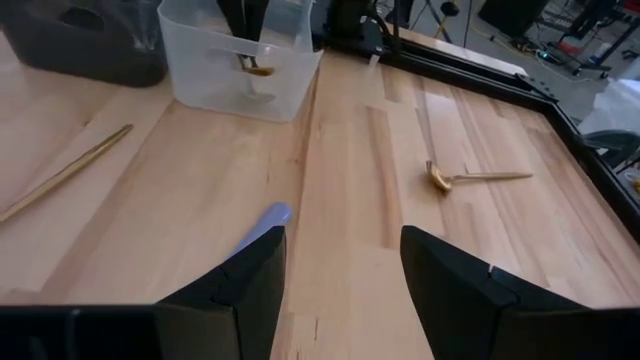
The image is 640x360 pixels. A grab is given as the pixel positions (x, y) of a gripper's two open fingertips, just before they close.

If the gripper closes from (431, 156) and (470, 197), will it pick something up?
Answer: No

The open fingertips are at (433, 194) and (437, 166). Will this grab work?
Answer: Yes

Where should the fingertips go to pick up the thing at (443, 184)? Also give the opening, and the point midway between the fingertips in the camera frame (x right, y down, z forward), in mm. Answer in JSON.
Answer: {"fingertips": [[417, 159], [454, 203]], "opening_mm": 61, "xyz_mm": [121, -2, 332]}

